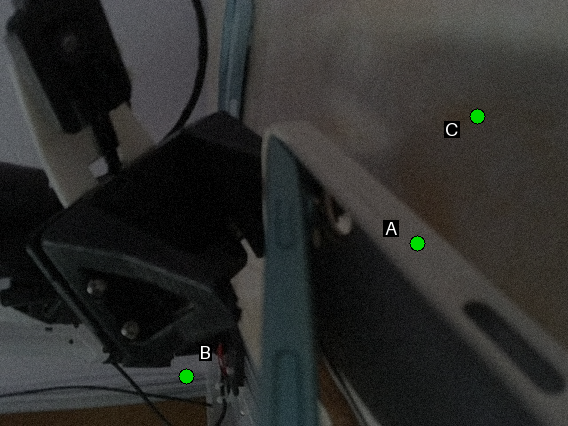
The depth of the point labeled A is 77mm.
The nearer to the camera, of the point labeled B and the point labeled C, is the point labeled C.
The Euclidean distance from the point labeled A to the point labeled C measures 61mm.
